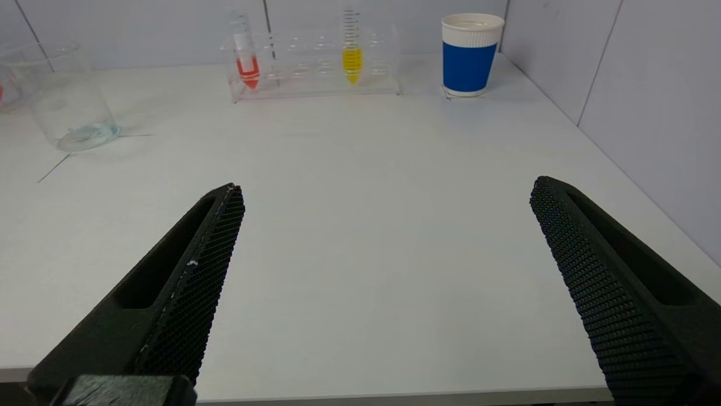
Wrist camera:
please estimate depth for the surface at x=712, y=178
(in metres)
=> Looks like 0.278 m.
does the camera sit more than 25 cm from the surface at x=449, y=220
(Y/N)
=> Y.
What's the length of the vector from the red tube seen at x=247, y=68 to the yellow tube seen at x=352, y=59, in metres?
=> Roughly 0.144 m.
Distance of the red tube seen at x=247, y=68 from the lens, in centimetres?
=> It's 51.9 cm away.
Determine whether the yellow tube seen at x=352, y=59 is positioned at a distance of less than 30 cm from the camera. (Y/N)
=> N.
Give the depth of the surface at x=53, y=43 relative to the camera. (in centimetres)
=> Looks like 43.6 cm.
